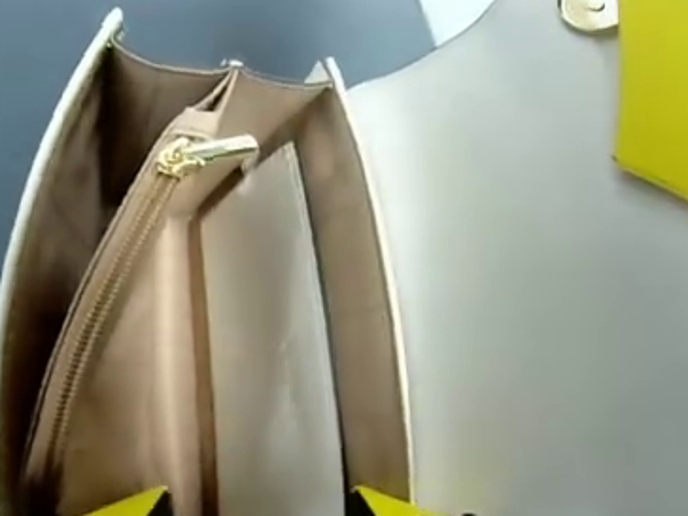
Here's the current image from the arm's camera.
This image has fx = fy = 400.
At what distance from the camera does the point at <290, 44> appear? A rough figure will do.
304 mm

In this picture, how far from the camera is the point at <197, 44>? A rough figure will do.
242 mm

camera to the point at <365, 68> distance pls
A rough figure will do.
366 mm

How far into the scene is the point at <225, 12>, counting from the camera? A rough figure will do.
270 mm

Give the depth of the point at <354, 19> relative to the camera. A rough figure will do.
392 mm

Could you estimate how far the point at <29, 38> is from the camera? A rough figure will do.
162 mm

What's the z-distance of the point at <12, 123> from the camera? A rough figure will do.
148 mm

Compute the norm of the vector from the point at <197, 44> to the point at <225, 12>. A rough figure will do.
56 mm

